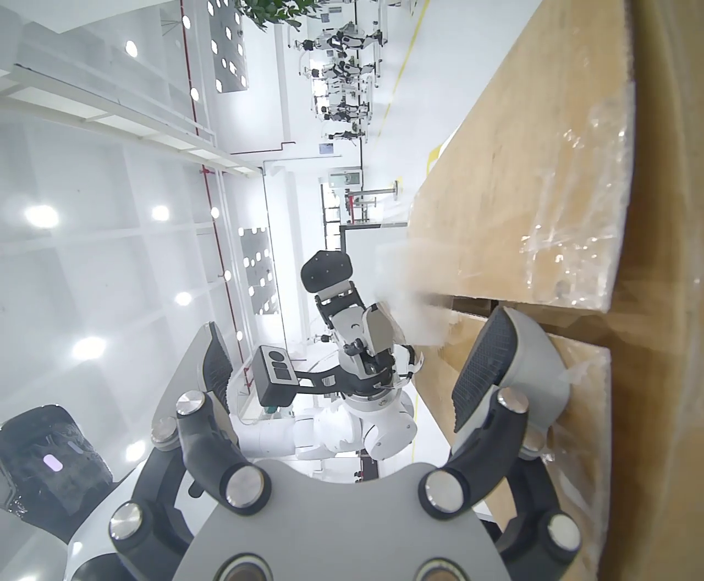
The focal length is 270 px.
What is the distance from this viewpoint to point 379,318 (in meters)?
0.211

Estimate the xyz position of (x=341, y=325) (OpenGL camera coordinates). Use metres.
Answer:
(-0.006, -0.032, -0.284)

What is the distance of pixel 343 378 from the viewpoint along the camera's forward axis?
0.314 m

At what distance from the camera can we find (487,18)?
1432mm

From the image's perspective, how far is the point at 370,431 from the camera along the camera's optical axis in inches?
13.26

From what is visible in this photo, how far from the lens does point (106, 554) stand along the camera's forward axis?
1.121 feet

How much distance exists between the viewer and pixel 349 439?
35.8 centimetres

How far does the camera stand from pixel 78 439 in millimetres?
521

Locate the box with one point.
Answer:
(522, 193)

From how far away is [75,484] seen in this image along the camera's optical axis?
46.5 cm
